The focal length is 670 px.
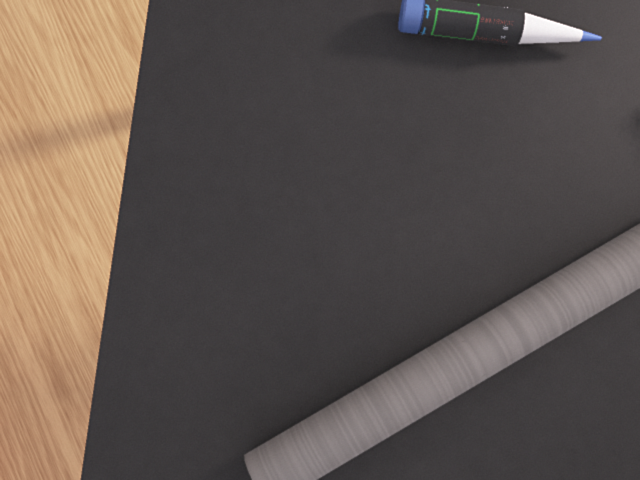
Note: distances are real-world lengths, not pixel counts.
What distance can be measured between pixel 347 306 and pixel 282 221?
0.05 meters

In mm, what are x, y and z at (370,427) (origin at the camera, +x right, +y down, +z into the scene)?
(21, 79, 283)

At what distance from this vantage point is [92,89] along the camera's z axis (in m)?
0.58

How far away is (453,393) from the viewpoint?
0.946ft

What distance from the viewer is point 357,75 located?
1.055 feet

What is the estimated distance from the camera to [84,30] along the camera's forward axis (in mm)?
586

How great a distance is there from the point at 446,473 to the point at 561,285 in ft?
0.33

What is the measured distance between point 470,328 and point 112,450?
17.0 centimetres

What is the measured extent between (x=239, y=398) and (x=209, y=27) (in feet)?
0.58

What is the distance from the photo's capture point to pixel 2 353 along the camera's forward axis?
56.0 centimetres

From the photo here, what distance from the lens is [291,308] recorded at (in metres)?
0.31

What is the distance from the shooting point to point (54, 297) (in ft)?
1.86

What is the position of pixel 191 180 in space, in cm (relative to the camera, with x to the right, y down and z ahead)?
(-6.0, -2.8, 31.4)

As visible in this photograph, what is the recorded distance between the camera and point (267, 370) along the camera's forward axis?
1.011ft

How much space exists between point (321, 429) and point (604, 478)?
0.14 m

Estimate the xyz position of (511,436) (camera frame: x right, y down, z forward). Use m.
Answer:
(0.089, 0.091, 0.310)

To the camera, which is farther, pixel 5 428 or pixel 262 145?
pixel 5 428

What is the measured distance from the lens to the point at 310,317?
311mm

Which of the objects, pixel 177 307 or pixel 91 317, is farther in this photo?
pixel 91 317

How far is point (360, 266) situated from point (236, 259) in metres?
0.06

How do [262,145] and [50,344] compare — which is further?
[50,344]
